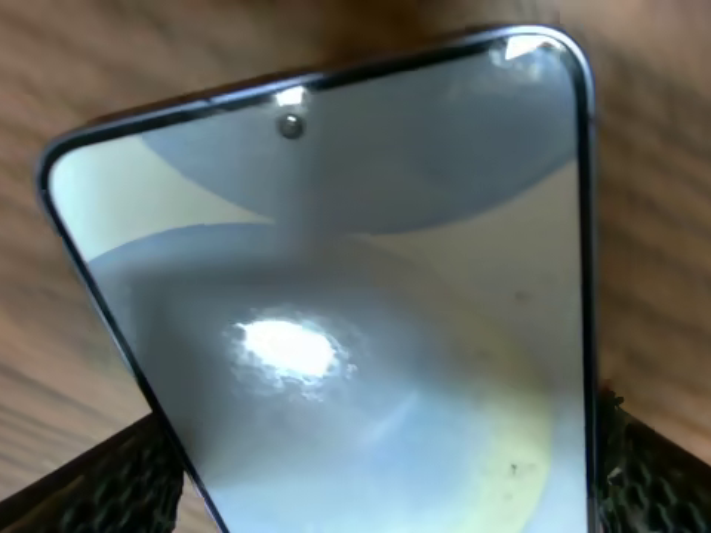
[request] How far is the point at 224,502 from me, looking through this camera? (in inches)
[reply] 3.7
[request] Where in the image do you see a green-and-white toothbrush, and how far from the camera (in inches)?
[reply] not in the image
[request] Estimate how far from the lens the phone at 339,296 is. (in inches)
[reply] 2.9
